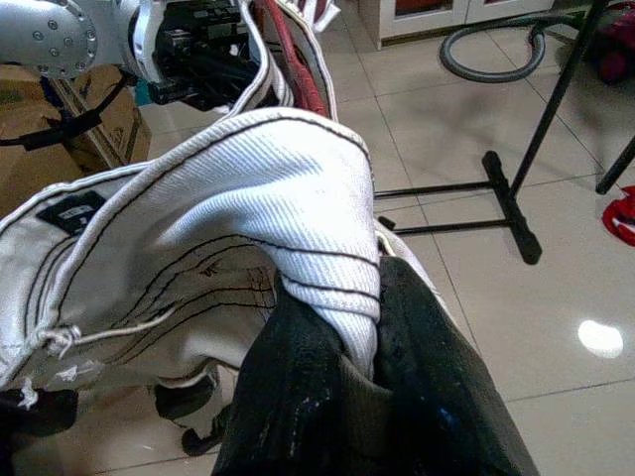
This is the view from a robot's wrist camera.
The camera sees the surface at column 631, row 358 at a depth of 880 millimeters.
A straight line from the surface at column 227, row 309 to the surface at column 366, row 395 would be 87 millimeters long.
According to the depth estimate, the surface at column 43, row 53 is 261 millimeters from the camera.
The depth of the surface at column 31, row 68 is 271 millimeters.
